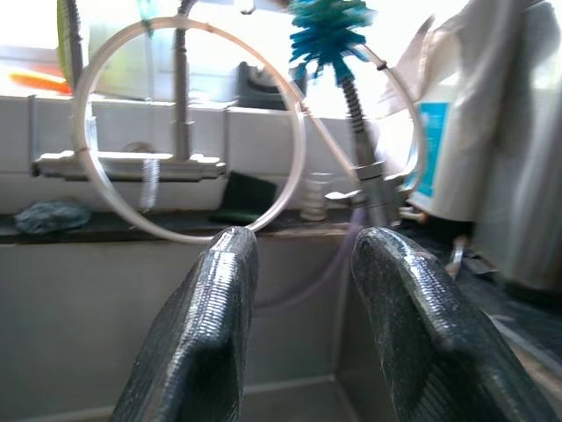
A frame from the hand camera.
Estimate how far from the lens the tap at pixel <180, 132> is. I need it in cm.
Around 36.5 cm
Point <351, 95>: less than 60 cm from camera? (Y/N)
Y
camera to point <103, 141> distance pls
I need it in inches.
Around 15.4 in
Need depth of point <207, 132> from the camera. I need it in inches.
Around 15.4 in
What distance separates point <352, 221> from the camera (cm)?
Around 42.7 cm
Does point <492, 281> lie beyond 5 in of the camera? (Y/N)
Y
